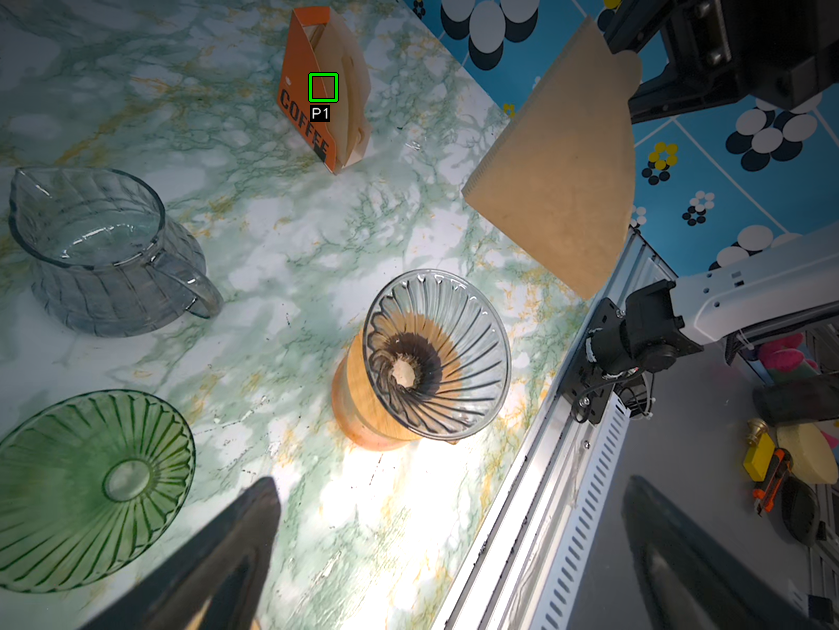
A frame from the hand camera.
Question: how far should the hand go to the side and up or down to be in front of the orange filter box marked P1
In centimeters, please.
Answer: Left by 13.2cm, up by 10.2cm.

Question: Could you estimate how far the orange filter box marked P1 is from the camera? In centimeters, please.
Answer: Roughly 38.5cm.

